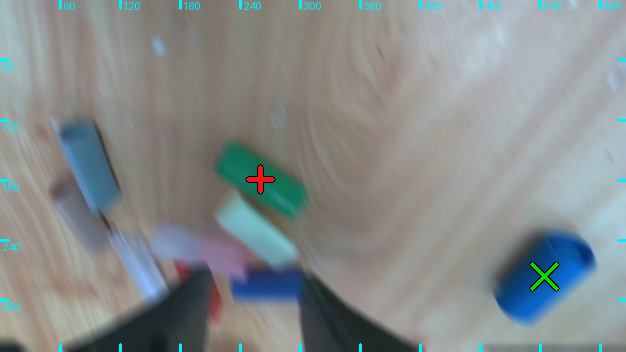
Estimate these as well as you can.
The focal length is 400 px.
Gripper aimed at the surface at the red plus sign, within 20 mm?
No.

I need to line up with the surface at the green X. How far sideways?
96 mm to the right.

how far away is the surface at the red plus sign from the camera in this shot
130 mm.

